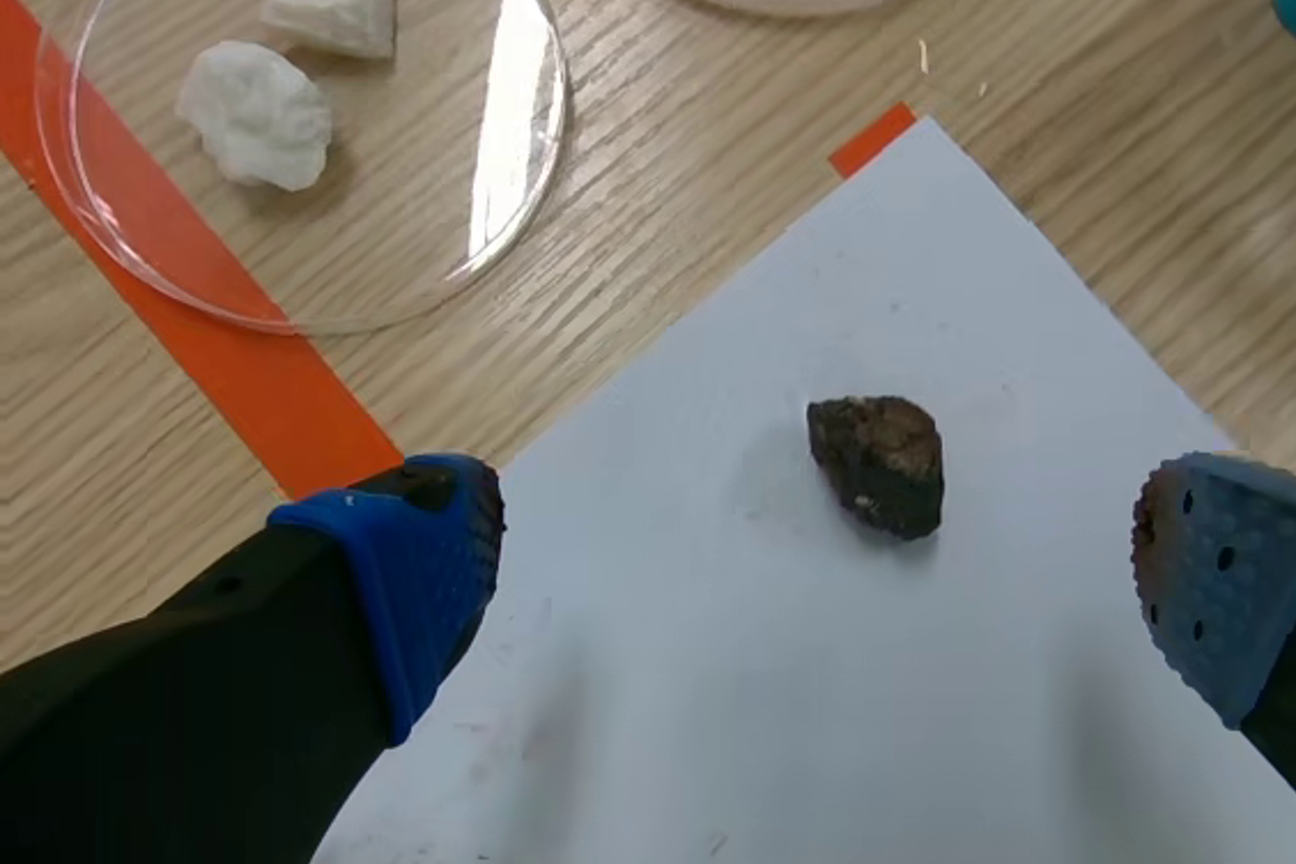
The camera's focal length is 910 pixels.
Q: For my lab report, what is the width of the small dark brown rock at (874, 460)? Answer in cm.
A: About 2.1 cm
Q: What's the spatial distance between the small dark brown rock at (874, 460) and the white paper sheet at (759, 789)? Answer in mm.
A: About 61 mm
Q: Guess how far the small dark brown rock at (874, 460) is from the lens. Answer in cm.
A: About 14.5 cm
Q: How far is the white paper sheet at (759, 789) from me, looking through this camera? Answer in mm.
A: About 157 mm
